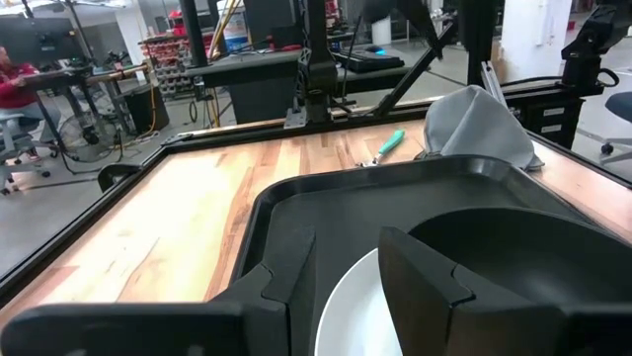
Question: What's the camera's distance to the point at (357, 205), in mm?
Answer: The camera is 458 mm from the point at (357, 205).

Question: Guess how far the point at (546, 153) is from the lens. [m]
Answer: 0.526 m or so.

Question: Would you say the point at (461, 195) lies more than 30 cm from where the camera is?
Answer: yes

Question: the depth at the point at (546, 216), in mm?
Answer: It's about 227 mm away.

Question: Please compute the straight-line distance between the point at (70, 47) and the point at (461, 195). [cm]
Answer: That's roughly 457.8 cm.

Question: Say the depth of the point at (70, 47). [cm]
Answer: 355.7 cm from the camera.

